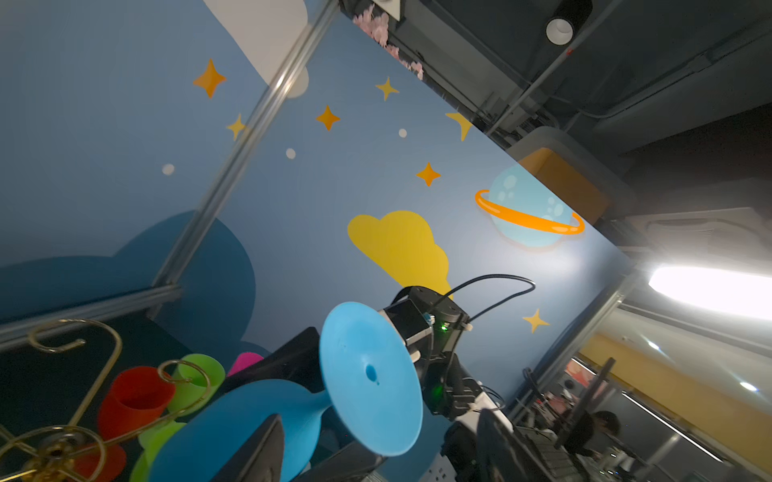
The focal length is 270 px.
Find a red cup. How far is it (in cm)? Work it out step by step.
Position in the image: (122, 407)
Edge pixels: (121, 372), (144, 425)
Size in pixels = sqrt((144 - 121)^2 + (425 - 372)^2) = 58 px
Actual size: about 8.6 cm
Depth = focal length * actual size / size in pixels = 270 * 8.6 / 58 = 40.0 cm
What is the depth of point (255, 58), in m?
0.575
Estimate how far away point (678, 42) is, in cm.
204.8
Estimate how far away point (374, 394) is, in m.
0.131
